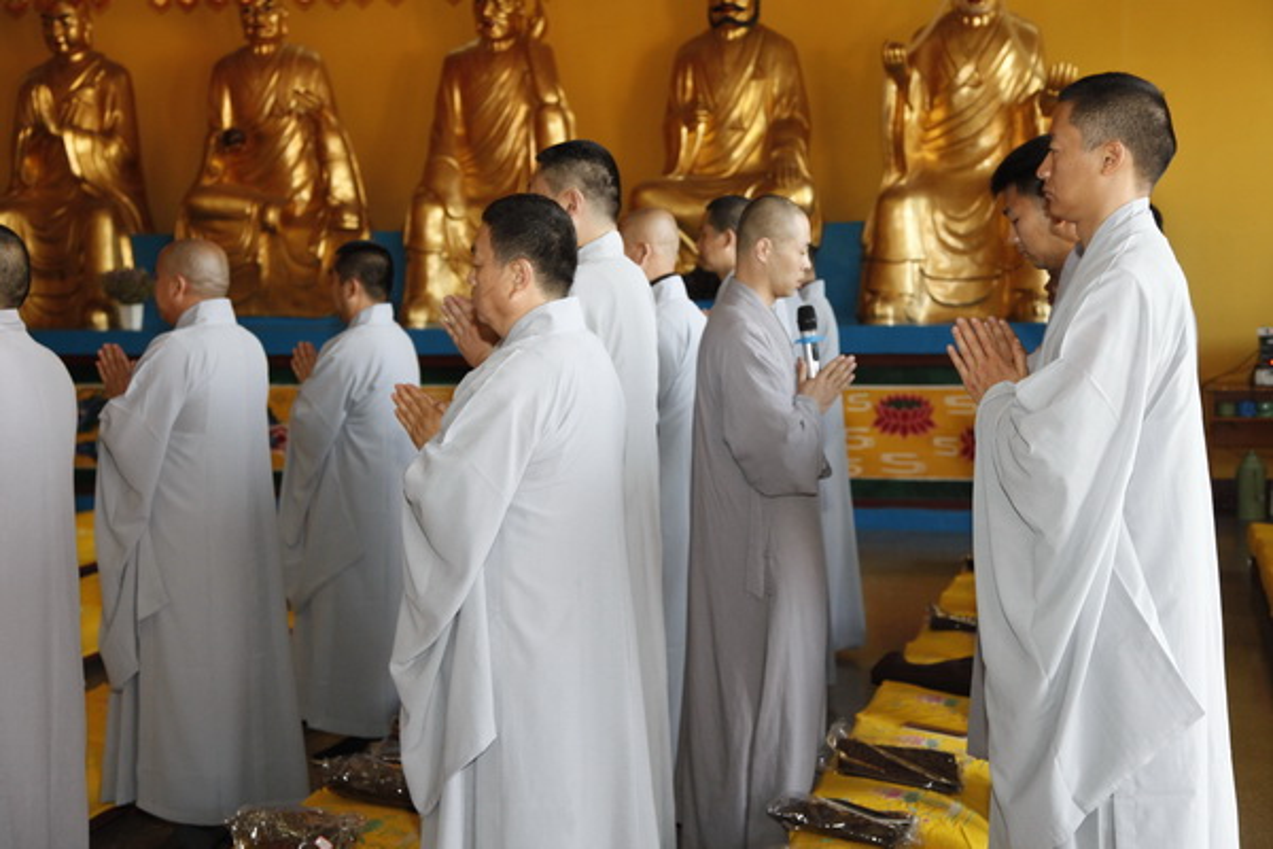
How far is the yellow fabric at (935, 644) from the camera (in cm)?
462.5
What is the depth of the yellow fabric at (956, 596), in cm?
519.9
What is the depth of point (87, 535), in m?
5.840
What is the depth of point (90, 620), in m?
5.047
